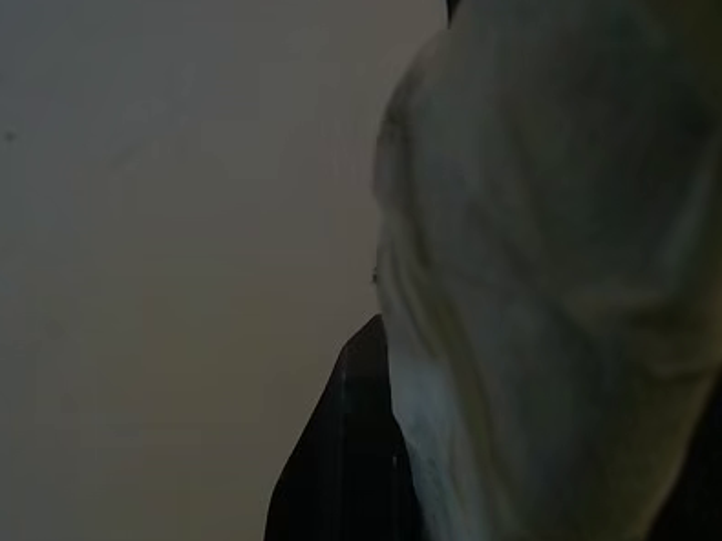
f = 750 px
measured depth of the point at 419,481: 0.066m
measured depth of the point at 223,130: 0.386m
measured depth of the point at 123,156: 0.342m
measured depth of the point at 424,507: 0.066m
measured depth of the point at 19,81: 0.293m
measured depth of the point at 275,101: 0.411m
